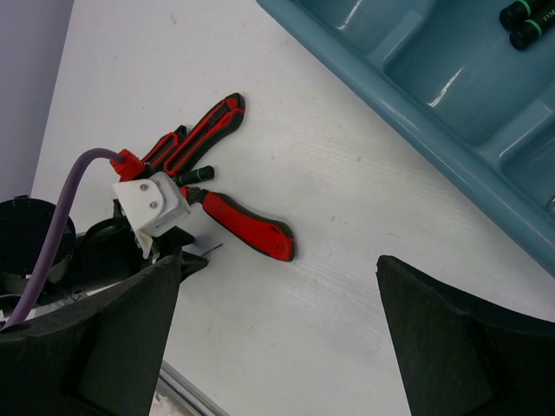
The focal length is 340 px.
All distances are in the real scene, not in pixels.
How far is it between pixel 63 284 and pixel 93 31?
0.517 meters

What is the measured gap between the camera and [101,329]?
0.084 meters

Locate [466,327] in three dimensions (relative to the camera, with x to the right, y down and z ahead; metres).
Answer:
(0.042, 0.027, 0.077)

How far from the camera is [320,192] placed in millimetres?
359

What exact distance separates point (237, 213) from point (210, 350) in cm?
17.8

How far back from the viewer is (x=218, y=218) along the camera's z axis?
15.96 inches

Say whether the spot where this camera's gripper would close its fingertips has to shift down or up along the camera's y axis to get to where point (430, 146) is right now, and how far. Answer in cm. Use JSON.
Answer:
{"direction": "up", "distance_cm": 6.5}

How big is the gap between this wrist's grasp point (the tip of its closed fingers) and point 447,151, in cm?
14.0

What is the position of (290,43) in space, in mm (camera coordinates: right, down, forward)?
(11, -191, 389)

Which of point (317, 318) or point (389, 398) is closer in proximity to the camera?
point (389, 398)

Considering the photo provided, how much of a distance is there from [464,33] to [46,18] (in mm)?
736

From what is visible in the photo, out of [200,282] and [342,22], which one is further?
[200,282]

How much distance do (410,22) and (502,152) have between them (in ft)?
0.415

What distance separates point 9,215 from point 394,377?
1.101ft

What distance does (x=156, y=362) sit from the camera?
120 mm

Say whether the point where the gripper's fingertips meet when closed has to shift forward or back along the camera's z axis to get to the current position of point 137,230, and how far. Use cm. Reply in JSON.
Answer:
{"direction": "forward", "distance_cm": 12.4}

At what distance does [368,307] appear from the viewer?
32.6 cm

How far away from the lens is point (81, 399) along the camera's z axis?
0.076 m

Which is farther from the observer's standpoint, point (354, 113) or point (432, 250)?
point (354, 113)

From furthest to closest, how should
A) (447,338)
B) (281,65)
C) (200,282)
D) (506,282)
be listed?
1. (200,282)
2. (281,65)
3. (506,282)
4. (447,338)

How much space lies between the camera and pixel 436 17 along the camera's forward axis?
0.276m

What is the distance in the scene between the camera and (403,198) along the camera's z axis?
316 millimetres

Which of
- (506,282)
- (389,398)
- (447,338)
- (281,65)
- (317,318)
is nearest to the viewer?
(447,338)

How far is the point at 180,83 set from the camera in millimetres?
478

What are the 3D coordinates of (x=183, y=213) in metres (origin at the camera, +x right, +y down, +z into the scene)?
(-0.083, 0.003, 0.287)

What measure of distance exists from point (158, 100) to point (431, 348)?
0.505 metres

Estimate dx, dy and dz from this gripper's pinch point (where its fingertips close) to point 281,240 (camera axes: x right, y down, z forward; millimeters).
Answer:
(2, 8, 208)
